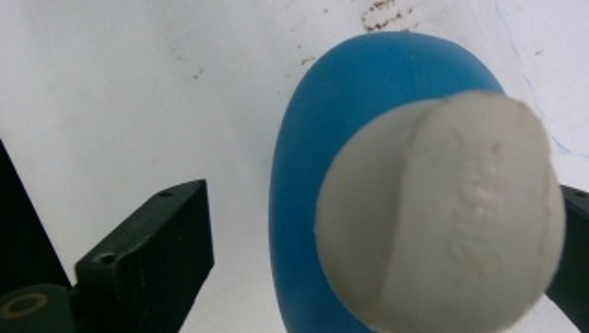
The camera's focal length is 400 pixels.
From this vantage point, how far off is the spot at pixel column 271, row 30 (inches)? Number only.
9.4
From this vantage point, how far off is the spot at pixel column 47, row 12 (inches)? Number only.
9.8
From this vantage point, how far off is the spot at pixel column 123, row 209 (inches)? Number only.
9.8
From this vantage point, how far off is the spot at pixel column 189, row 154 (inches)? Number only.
9.6
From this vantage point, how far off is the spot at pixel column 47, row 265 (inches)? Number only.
13.4
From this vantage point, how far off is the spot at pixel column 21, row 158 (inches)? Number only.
9.9
